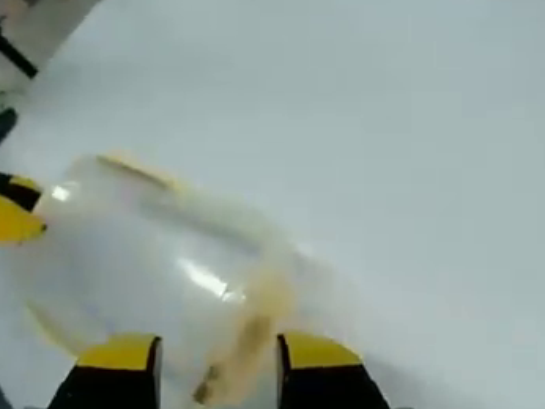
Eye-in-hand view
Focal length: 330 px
### How far does the camera sit from point [32, 142]? Use centimetres. Return JSON.
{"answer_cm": 39.0}

### Tell me the distance from the viewpoint to point [13, 110]. Use centimetres. Return JSON.
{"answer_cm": 44.2}

### Where along the depth axis is point [468, 335], counting from the camera? Use centimetres. Return JSON.
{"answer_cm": 16.0}

